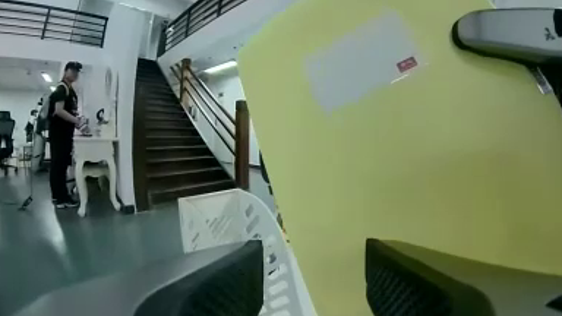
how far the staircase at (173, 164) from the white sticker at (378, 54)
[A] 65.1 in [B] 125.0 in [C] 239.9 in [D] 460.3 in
[B] 125.0 in
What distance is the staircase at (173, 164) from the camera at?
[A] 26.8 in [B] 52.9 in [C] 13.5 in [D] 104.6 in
[D] 104.6 in
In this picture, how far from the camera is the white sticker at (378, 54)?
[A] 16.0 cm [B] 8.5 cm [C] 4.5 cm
[A] 16.0 cm
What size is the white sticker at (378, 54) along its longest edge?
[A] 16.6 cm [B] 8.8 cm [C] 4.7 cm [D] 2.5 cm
[B] 8.8 cm
